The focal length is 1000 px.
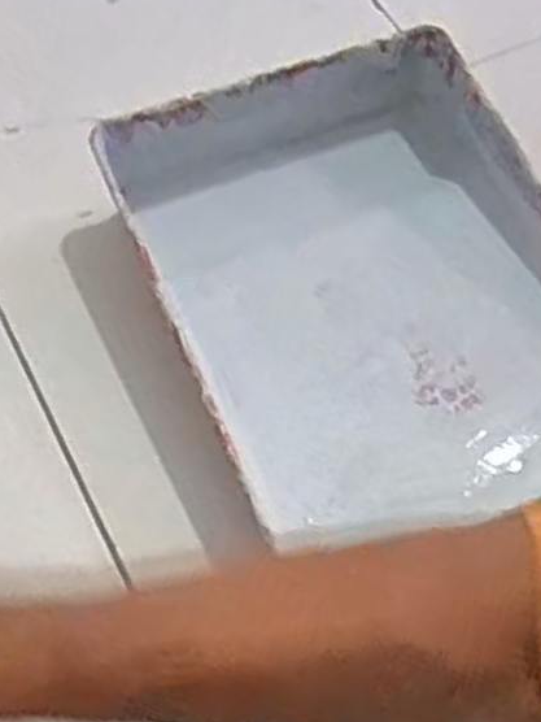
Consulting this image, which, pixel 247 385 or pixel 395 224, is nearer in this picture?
pixel 247 385

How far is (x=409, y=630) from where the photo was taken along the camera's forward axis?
1.051ft

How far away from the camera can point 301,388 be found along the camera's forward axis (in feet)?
2.128

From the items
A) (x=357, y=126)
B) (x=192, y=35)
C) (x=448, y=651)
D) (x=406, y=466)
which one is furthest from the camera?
(x=192, y=35)

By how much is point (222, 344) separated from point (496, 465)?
0.193 meters

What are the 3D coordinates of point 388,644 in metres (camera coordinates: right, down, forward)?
(0.038, 0.093, 0.319)

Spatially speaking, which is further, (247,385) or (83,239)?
(83,239)

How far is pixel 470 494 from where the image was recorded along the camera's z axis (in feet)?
1.971

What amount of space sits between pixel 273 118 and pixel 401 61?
104mm

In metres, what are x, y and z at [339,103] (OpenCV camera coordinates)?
(0.052, -0.192, 0.753)

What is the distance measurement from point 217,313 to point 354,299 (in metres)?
0.096

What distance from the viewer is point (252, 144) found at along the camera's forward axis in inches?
30.33

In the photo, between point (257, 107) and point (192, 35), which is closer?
point (257, 107)

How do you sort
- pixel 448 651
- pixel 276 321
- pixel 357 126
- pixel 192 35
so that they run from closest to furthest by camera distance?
pixel 448 651
pixel 276 321
pixel 357 126
pixel 192 35

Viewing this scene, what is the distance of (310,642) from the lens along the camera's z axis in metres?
0.317

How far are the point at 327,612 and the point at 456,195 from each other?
48.1 centimetres

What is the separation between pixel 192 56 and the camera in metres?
1.072

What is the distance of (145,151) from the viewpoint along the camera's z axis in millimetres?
727

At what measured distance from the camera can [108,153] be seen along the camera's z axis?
714mm

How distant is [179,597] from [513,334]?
15.29 inches

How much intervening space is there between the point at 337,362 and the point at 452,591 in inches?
13.58

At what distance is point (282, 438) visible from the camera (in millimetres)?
624

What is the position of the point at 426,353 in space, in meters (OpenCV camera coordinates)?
(0.104, -0.005, 0.656)
